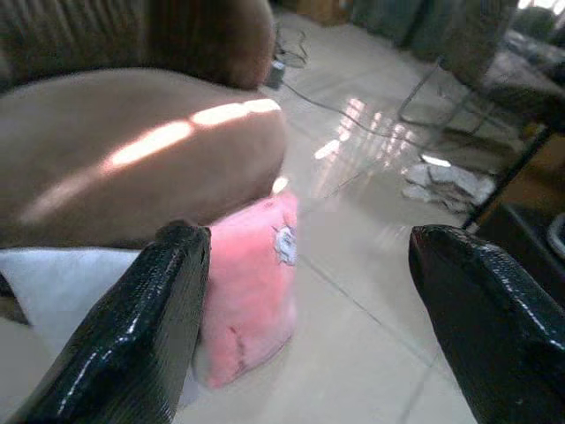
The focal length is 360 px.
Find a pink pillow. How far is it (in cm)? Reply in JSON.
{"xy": [250, 309], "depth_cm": 70.7}
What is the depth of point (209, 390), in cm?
78.7
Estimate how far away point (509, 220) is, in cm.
94.8
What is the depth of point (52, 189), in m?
0.56
